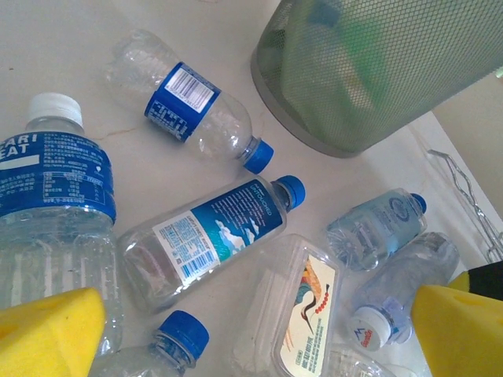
(1) To bring the big white-capped bottle @ (55, 188) to the blue-label bottle @ (208, 239), should the robot move it toward the left or the right side of the image? Return JSON.
Solution: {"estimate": "right"}
(2) Can you tell me whether moving the gripper 5 inches forward would bring its fingertips beyond the big white-capped bottle @ (55, 188)? Return JSON.
Solution: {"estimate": true}
